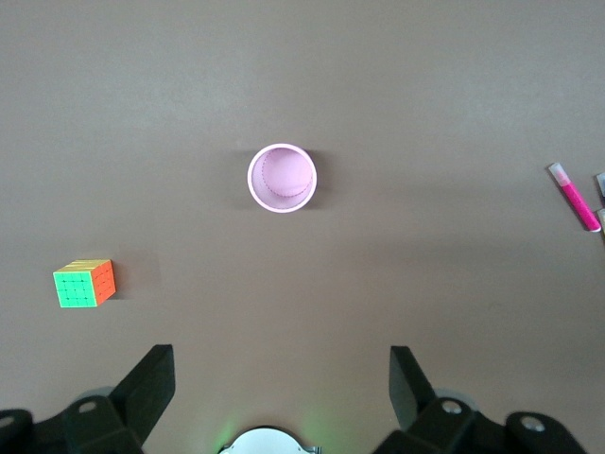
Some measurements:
How far in the gripper's pointing direction does the pink cup lie beyond the fingertips?
[A] 18.9 cm
[B] 4.1 cm
[C] 40.9 cm
[D] 8.8 cm
-> [C]
